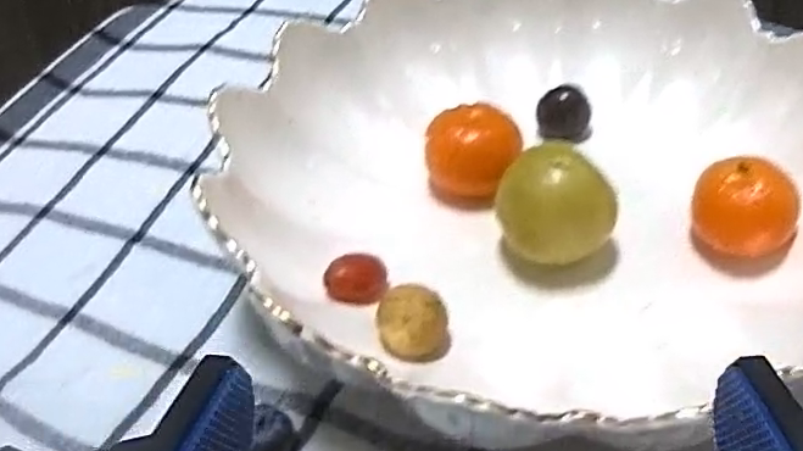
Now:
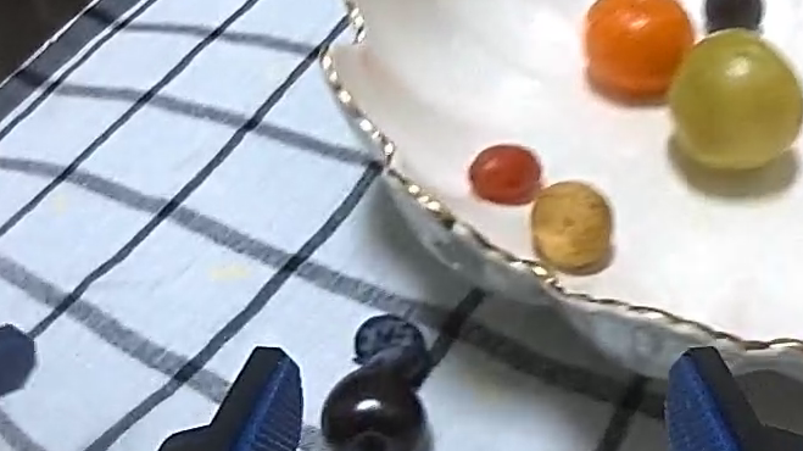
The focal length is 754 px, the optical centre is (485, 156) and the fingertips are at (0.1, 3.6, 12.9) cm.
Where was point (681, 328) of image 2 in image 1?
[482, 407]
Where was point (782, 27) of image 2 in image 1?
[608, 128]
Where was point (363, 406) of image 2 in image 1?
out of view
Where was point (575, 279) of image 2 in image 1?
[414, 368]
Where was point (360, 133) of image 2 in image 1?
[227, 251]
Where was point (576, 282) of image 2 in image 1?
[413, 370]
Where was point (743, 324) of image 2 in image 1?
[563, 398]
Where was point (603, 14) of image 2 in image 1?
[439, 131]
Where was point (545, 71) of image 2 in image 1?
[394, 181]
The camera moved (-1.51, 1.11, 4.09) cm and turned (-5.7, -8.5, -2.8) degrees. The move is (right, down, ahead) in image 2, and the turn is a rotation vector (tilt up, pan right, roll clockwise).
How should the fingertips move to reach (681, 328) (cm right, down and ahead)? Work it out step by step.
Match in image 1: (482, 407)
Lens distortion: too large to triangulate
Estimated depth ≈ 13.8 cm
Right of the camera ≈ 3.8 cm
Down from the camera ≈ 3.3 cm
Offset = (right, down, depth) - fingertips = (3.8, 3.3, 13.8) - (0.1, 3.6, 12.9) = (3.7, -0.3, 0.9) cm
Is that point where the fingertips would close? maybe
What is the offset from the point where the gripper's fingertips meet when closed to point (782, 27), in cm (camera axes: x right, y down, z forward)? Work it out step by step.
Match in image 1: (608, 128)
Lens distortion: too large to triangulate
Estimated depth ≈ 31.8 cm
Right of the camera ≈ 13.4 cm
Down from the camera ≈ -5.8 cm
Offset = (right, down, depth) - fingertips = (13.4, -5.8, 31.8) - (0.1, 3.6, 12.9) = (13.3, -9.4, 18.9) cm
Is that point where the fingertips would close? no
